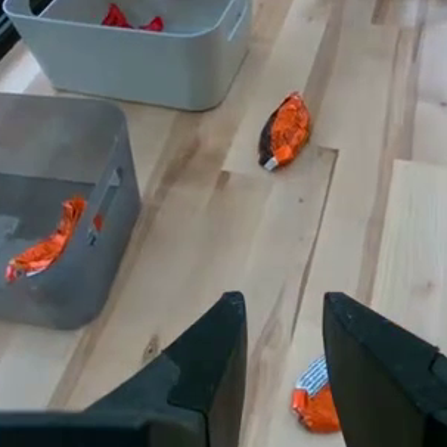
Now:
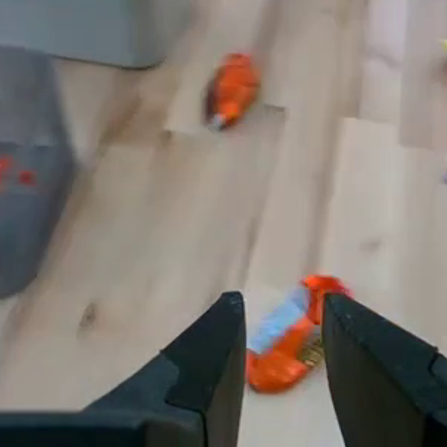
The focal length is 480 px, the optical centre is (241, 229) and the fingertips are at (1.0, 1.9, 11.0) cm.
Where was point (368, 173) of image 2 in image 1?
[419, 216]
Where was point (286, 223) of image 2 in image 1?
[338, 265]
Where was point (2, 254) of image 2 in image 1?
[72, 288]
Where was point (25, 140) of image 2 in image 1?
[98, 182]
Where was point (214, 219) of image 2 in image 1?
[268, 259]
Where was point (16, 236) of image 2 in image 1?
[86, 271]
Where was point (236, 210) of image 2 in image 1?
[289, 251]
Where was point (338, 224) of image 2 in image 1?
[389, 268]
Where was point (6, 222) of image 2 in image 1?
[78, 257]
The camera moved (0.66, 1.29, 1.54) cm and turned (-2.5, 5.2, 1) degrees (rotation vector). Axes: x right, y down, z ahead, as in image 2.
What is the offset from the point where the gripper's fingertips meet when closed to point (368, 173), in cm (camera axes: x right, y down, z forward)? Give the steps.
Match in image 1: (419, 216)
Lens distortion: small
Without the rotation = (419, 216) rotated by (2.5, -5.2, -1) degrees = (371, 193)
Parallax in y = 193 - 173 = 20 px
Pixels from centre = 193 - 229 = -36 px
Depth = (focal length * move down - pixels from centre * move ahead) / parallax = (480 * 1.29 - (-36) * 1.54) / 20 = (619.2 - (-55.44)) / 20 = 674.64 / 20 = 33.7 cm
Right of the camera = (x - centre x) * depth / focal length = (368 - 241) * 33.7 / 480 = 8.9 cm
Down from the camera = (y - centre y) * depth / focal length = (173 - 229) * 33.7 / 480 = -3.9 cm
From the fingertips = (right, down, depth) - fingertips = (8.9, -3.9, 33.7) - (1.0, 1.9, 11.0) = (7.9, -5.8, 22.7) cm
Would closing now pinch that exact spot? no
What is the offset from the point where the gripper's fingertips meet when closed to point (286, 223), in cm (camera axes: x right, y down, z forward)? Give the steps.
Match in image 1: (338, 265)
Lens distortion: small
Without the rotation = (338, 265) rotated by (2.5, -5.2, -1) degrees = (294, 242)
Parallax in y = 242 - 223 = 19 px
Pixels from centre = 242 - 229 = 13 px
Depth = (focal length * move down - pixels from centre * move ahead) / parallax = (480 * 1.29 - 13 * 1.54) / 19 = (619.2 - 20.02) / 19 = 599.18 / 19 = 31.5 cm
Right of the camera = (x - centre x) * depth / focal length = (286 - 241) * 31.5 / 480 = 3.0 cm
Down from the camera = (y - centre y) * depth / focal length = (223 - 229) * 31.5 / 480 = -0.4 cm
From the fingertips = (right, down, depth) - fingertips = (3.0, -0.4, 31.5) - (1.0, 1.9, 11.0) = (2.0, -2.3, 20.5) cm
Would closing now pinch that exact spot? no
